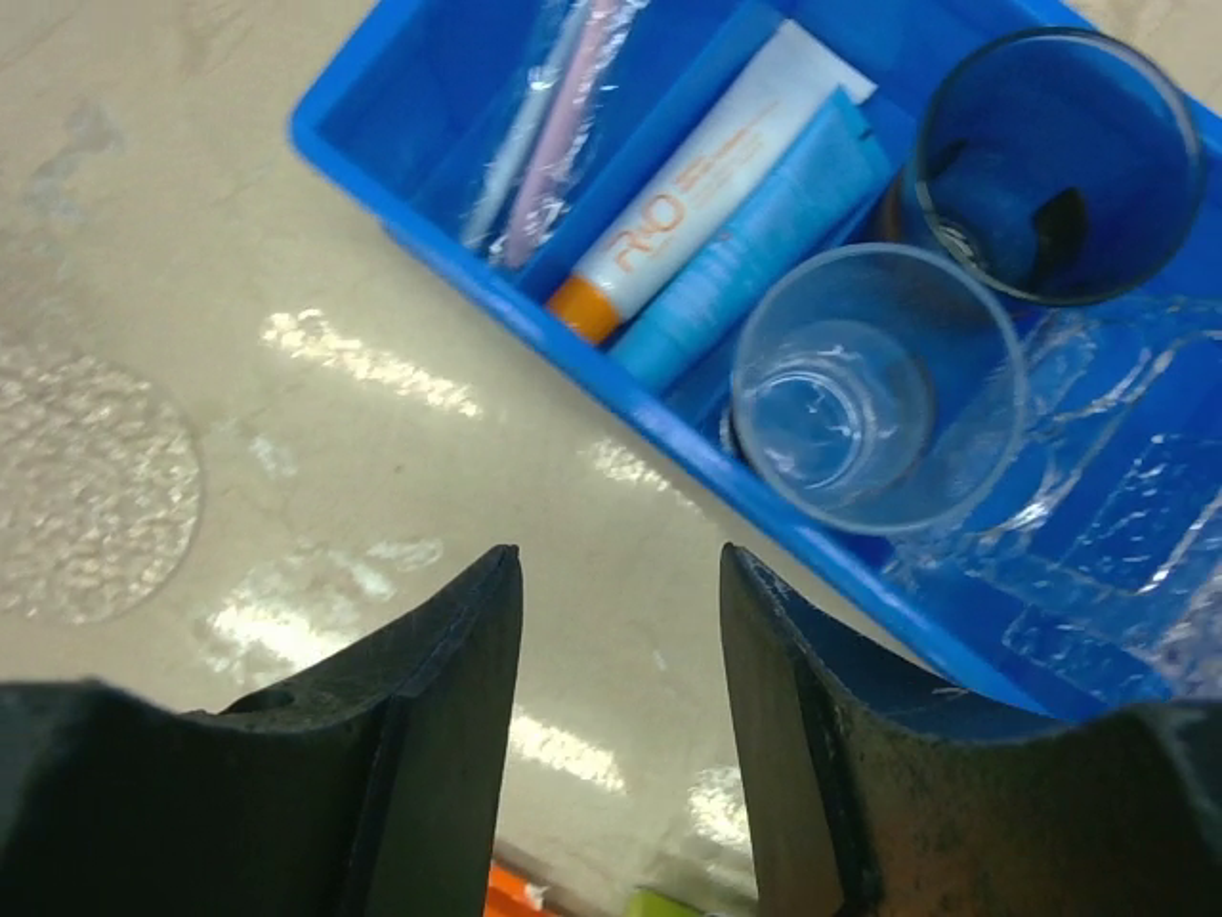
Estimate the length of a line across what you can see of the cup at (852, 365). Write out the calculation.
True size ~ 8.5 cm
Endpoints: (768, 298), (996, 481)
Apparent size = sqrt((996 - 768)**2 + (481 - 298)**2) = 292 px
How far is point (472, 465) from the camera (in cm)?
32.8
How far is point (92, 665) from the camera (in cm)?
32.6
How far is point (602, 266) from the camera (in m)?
0.295
